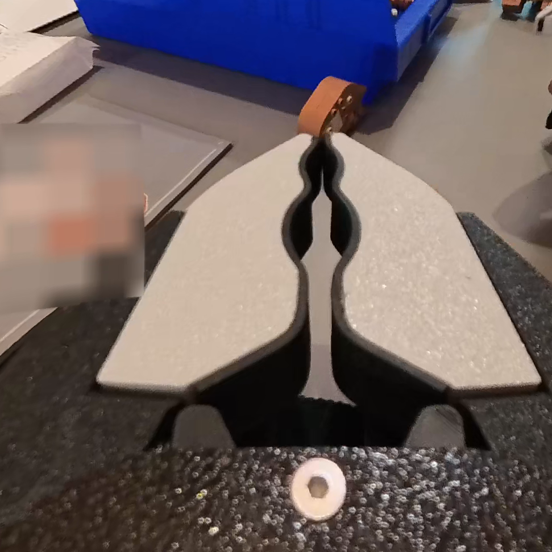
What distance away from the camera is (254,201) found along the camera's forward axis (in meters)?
0.098

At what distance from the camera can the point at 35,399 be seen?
0.070 m

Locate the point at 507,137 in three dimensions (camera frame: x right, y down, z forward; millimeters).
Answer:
(149, -87, 265)

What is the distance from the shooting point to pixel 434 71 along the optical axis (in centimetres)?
31.8

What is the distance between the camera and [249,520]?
5.4 centimetres

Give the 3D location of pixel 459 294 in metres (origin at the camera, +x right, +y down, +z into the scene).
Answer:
(0.031, 0.003, 0.076)

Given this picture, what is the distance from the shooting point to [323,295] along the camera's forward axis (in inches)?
8.39

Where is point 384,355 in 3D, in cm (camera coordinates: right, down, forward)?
(1.6, 1.1, 7.0)

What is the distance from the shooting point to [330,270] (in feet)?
0.722

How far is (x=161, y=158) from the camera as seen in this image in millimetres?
275

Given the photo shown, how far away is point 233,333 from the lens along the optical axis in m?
0.074

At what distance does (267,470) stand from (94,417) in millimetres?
25

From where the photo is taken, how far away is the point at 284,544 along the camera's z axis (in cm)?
5.2
